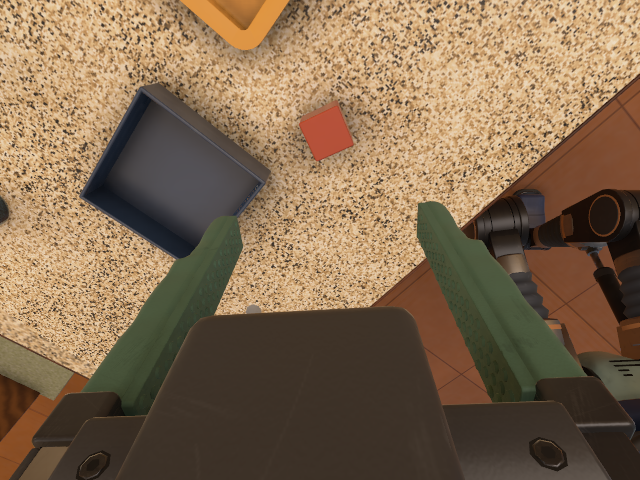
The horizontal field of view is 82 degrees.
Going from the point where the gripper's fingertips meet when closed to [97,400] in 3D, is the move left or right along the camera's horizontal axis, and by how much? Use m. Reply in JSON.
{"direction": "left", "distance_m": 0.050}

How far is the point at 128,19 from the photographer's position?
337 millimetres

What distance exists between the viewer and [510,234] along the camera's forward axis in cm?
73.8

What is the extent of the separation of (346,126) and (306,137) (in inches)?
1.52

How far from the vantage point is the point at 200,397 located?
39 millimetres

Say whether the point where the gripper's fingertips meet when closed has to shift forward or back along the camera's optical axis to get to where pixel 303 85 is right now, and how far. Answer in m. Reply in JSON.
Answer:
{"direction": "forward", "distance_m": 0.191}

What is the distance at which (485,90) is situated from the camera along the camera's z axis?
358 mm

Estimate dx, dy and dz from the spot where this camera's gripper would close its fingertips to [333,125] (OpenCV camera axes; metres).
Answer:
(0.009, -0.099, 0.170)

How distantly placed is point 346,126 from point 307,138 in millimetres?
38

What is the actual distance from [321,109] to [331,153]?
0.043 m

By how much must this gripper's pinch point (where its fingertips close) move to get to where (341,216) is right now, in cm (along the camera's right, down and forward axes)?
(2.2, -2.1, 25.6)

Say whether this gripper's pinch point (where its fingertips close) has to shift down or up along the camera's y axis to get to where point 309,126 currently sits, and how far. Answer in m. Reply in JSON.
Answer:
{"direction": "up", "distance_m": 0.098}

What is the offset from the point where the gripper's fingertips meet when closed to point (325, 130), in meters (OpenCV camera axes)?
(0.002, -0.095, 0.172)

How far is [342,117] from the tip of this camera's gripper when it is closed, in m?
0.198

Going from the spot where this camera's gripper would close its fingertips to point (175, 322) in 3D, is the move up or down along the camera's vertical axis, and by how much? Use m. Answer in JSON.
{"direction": "down", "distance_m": 0.030}

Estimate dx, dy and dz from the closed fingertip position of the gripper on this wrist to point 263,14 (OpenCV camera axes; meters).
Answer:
(-0.051, -0.182, 0.138)

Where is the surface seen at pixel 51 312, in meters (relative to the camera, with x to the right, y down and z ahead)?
(-0.370, 0.100, 0.505)

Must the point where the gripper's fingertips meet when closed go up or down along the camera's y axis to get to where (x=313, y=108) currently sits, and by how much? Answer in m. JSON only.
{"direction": "up", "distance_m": 0.126}

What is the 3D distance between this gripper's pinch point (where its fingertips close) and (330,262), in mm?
288

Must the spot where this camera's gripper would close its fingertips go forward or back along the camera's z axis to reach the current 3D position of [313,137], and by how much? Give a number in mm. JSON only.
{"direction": "forward", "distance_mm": 175}
